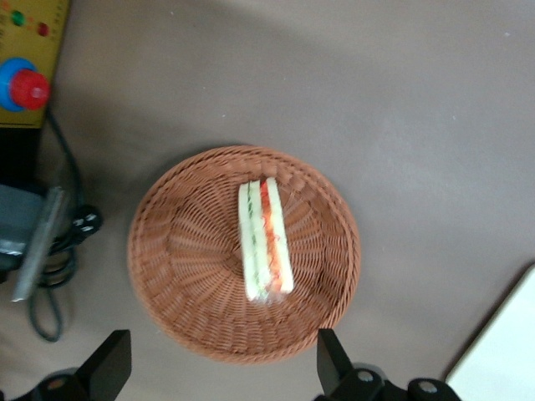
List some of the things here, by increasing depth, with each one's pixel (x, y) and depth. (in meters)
1. wrapped sandwich: [268, 276], 0.330 m
2. gray metal device: [20, 210], 0.376 m
3. brown wicker basket: [184, 256], 0.448 m
4. white board: [499, 365], 0.493 m

